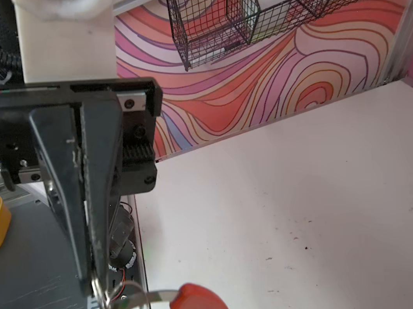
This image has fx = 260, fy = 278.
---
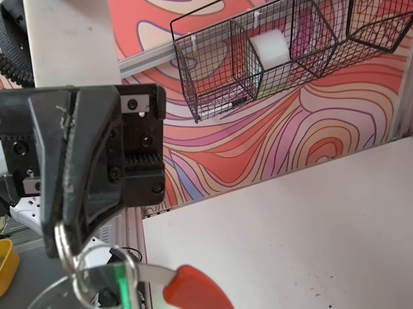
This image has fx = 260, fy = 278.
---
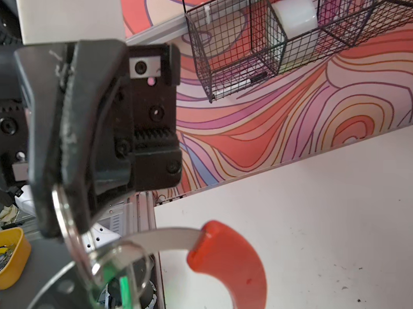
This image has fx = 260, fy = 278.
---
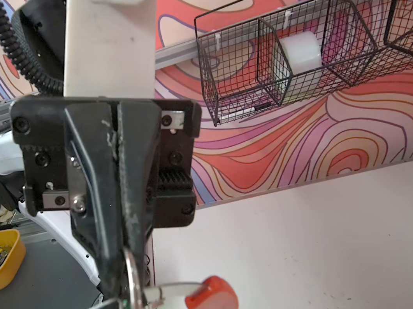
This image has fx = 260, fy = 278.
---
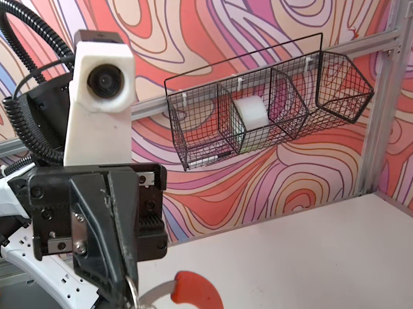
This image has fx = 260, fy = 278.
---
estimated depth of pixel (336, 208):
84.9 cm.
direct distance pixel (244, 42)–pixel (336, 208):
50.1 cm.
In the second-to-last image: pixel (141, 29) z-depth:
12.7 cm.
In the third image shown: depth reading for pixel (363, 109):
79.8 cm.
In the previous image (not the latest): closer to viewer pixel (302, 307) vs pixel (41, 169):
Pixel (41, 169).
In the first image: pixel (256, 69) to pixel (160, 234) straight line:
46.2 cm.
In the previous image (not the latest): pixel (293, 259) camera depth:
58.2 cm.
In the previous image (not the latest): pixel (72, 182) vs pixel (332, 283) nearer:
Pixel (72, 182).
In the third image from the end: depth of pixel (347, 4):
63.0 cm.
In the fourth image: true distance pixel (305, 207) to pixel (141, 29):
65.2 cm.
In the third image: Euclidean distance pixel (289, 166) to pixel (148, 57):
65.0 cm.
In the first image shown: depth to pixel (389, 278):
49.7 cm.
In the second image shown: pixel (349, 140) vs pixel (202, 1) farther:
Pixel (349, 140).
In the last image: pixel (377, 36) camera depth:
74.9 cm.
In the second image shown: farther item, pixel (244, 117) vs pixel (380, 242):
Pixel (244, 117).
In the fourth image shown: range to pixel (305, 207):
70.2 cm.
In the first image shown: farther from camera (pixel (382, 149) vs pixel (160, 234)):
Pixel (382, 149).
